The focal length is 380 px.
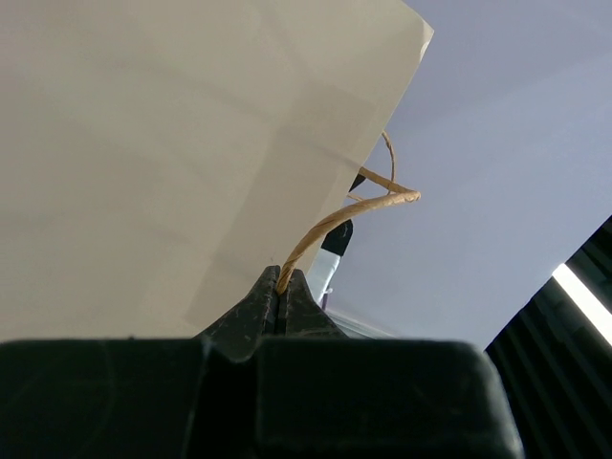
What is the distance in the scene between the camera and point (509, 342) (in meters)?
2.630

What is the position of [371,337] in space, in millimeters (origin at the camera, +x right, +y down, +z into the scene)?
(196, 280, 1010)

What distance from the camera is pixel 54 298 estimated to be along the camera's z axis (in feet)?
0.634

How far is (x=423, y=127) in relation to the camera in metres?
0.761

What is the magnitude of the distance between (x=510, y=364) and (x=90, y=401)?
9.958 ft

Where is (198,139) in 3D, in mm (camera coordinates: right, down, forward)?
(-51, -47, 189)

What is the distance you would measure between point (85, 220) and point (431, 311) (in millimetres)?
940

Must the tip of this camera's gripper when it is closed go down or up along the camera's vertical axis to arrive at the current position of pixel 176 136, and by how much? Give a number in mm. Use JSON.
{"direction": "up", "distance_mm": 65}

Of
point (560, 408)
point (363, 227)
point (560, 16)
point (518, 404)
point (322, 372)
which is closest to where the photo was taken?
point (322, 372)

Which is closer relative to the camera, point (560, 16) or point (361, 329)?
point (560, 16)

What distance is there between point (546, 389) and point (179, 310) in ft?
8.847

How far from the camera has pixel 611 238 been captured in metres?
2.275

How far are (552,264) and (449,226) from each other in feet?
0.896

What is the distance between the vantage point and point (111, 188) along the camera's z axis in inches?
7.32

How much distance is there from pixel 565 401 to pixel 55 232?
8.810 feet

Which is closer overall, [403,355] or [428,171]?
[403,355]

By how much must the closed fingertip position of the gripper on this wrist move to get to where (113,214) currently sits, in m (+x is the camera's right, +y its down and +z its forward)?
(-0.088, -0.026, 0.039)

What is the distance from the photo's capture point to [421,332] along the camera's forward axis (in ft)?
3.335

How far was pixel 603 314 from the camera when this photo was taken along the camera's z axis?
2067 mm

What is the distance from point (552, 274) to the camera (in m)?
0.900

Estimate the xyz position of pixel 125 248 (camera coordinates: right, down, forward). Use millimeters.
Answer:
(-90, 8, 194)

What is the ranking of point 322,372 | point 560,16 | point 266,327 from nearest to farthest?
point 322,372, point 266,327, point 560,16

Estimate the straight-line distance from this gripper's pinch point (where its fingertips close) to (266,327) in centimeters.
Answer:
6.3

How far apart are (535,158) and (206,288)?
799 millimetres

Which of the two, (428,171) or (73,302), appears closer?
(73,302)

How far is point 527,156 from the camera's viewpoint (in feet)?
2.521

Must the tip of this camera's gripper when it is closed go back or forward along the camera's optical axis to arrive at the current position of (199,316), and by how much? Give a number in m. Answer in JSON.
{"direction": "forward", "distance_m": 0.065}
